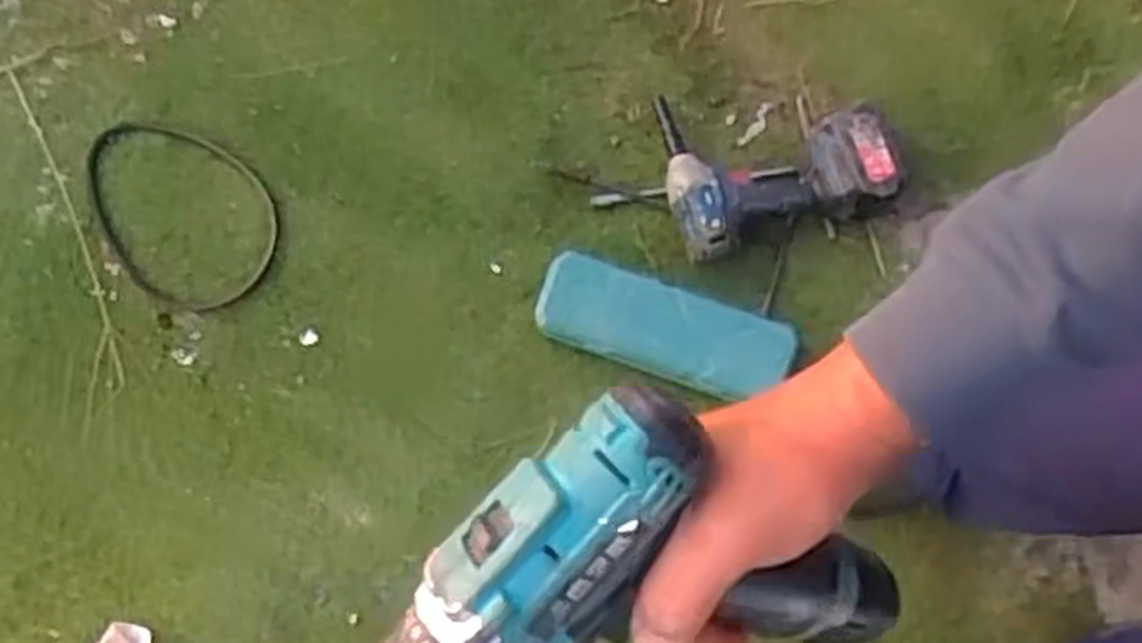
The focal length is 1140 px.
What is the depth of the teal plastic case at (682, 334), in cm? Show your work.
Edges: (541, 286), (788, 374)
Physical span ~ 29.7 cm
Span in pixels = sqrt((788 - 541)**2 + (374 - 286)**2) = 262 px
Depth = focal length * physical span / span in pixels = 1140 * 29.7 / 262 = 129.2 cm
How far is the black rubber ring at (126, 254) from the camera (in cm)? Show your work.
Edges: (95, 214), (280, 214)
Physical span ~ 21.6 cm
Span in pixels = 280 - 95 = 185 px
Depth = focal length * physical span / span in pixels = 1140 * 21.6 / 185 = 133.1 cm
